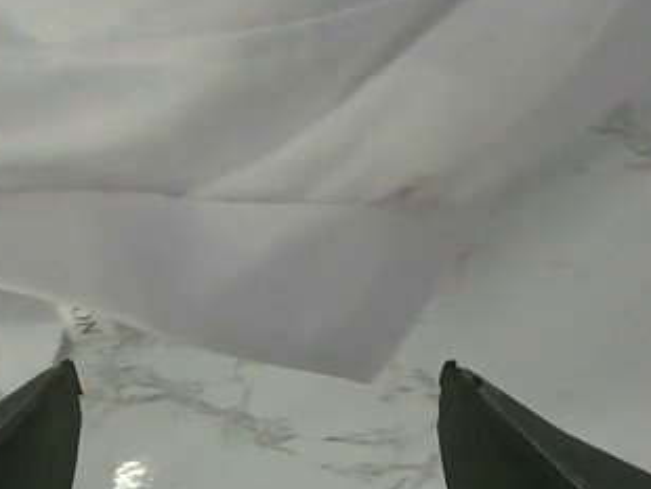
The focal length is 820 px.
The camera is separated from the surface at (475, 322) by 24.2 centimetres.
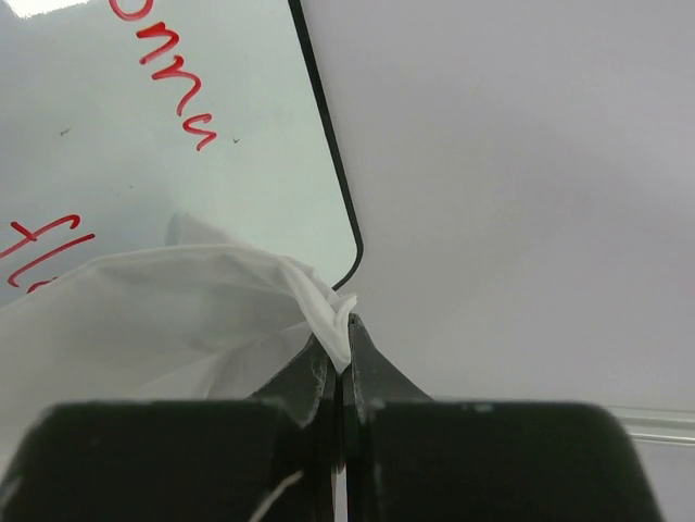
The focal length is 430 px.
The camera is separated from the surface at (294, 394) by 7.9 centimetres.
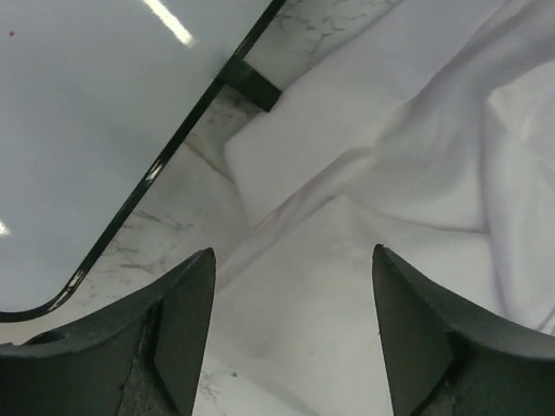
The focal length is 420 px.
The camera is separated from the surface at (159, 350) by 8.8 centimetres.
